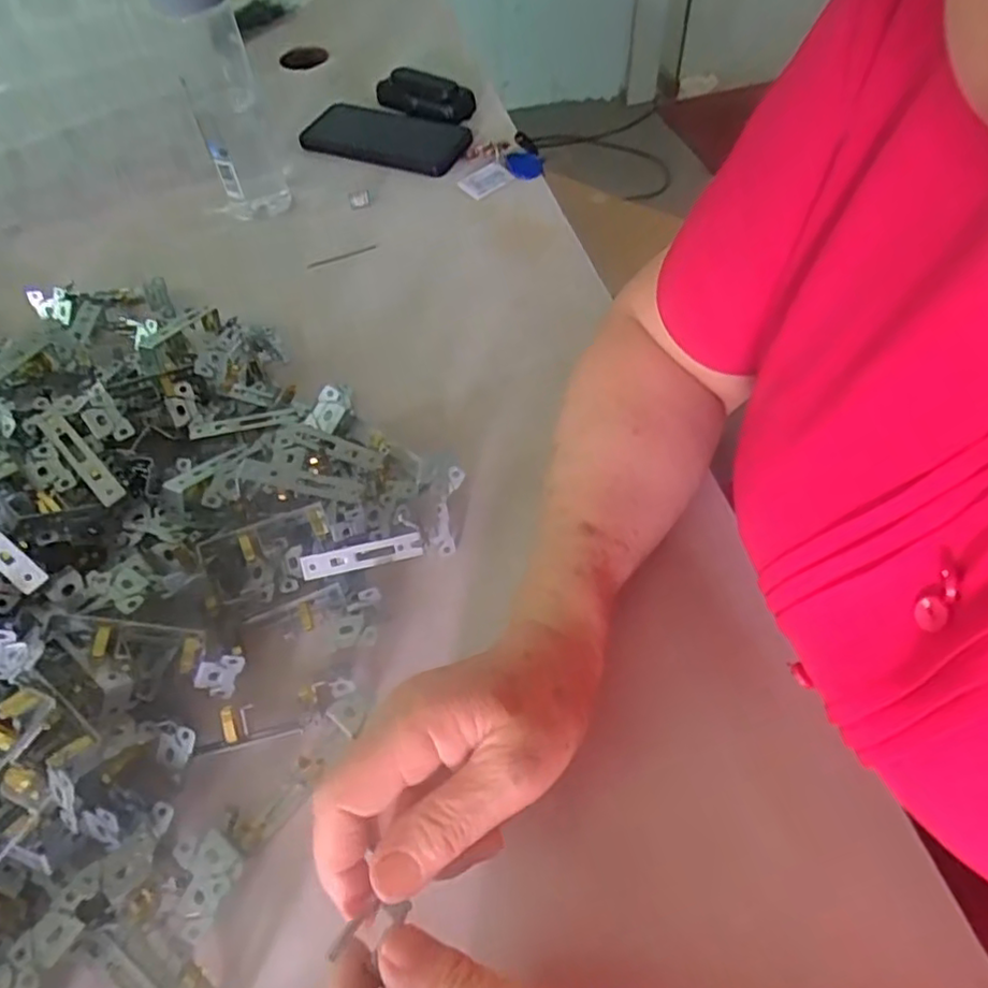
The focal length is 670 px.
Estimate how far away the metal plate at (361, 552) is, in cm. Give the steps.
Opposite edges: (300, 570), (423, 542)
Real size across the line of sight ≈ 7.1 cm
Size in the image = √((423 - 300)² + (570 - 542)²) = 126 px
Depth = focal length × real size / size in the image = 670 × 7.1 / 126 = 37.8 cm
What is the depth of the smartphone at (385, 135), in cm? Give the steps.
Opposite edges: (310, 124), (463, 156)
Real size across the line of sight ≈ 15.8 cm
Size in the image = √((463 - 310)² + (156 - 124)²) = 156 px
Depth = focal length × real size / size in the image = 670 × 15.8 / 156 = 67.9 cm
